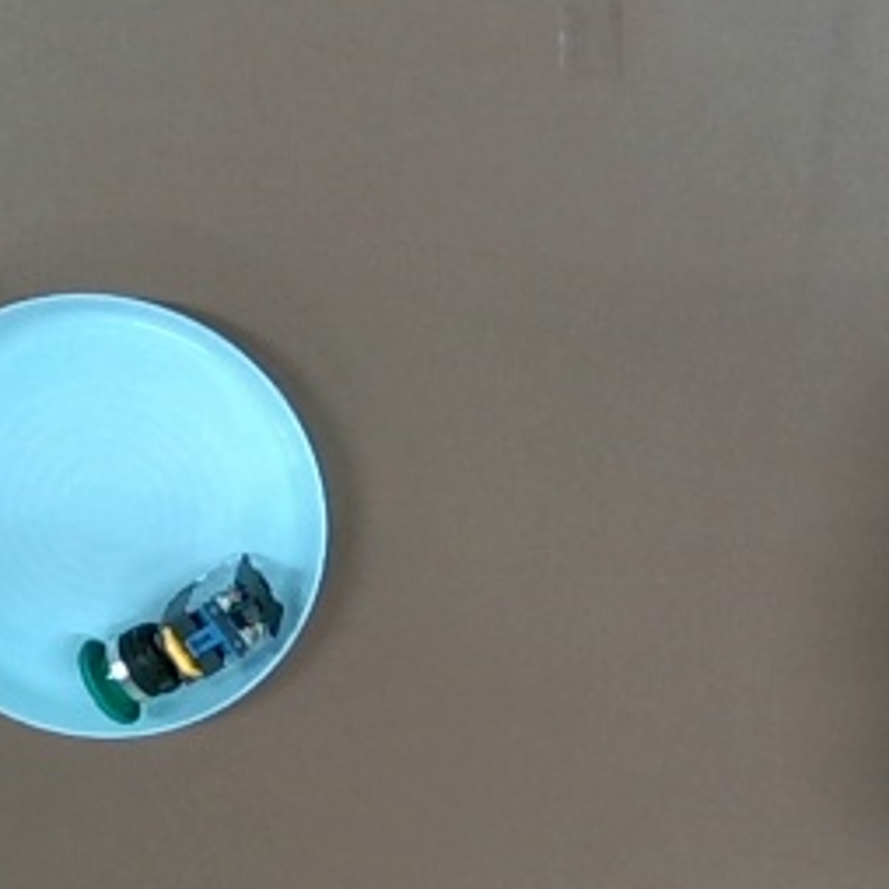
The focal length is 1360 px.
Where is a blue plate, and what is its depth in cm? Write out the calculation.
Pixel: (78, 449)
Edge pixels: (98, 295), (98, 736)
Apparent size = 736 − 295 = 441 px
True size ≈ 18.2 cm
Depth = focal length × true size ÷ apparent size = 1360 × 18.2 ÷ 441 = 56.1 cm
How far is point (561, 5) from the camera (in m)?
0.52
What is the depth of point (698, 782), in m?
0.59
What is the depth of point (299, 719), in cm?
58.1
